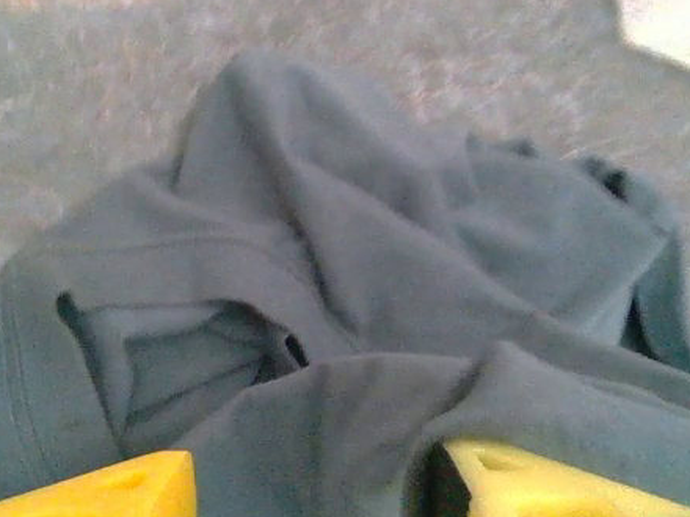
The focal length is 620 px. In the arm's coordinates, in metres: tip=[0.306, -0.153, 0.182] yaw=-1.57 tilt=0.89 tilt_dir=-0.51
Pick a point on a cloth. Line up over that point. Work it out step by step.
Cloth: at (337, 289)
Spot straight below the gripper: (87, 441)
Gap right in the picture ≈ 0.094 m
Gap up in the picture ≈ 0.062 m
Picture right, in the arm's axes = (cos(yaw), sin(yaw)) = (cos(-1.57), sin(-1.57)) = (0.001, -1.000)
Picture up, in the arm's axes = (-sin(yaw), cos(yaw)) = (1.000, 0.001)
Move = gap right * picture right + gap up * picture up = 0.094 * (0.001, -1.000) + 0.062 * (1.000, 0.001) = (0.062, -0.094) m
Goal = tip + move = (0.306, -0.153) + (0.062, -0.094) = (0.368, -0.247) m
Length of the move = sqrt(0.062^2 + (-0.094)^2) = 0.113 m
Lined up before the move (within 0.02 m)? 0.113 >= 0.02, so no
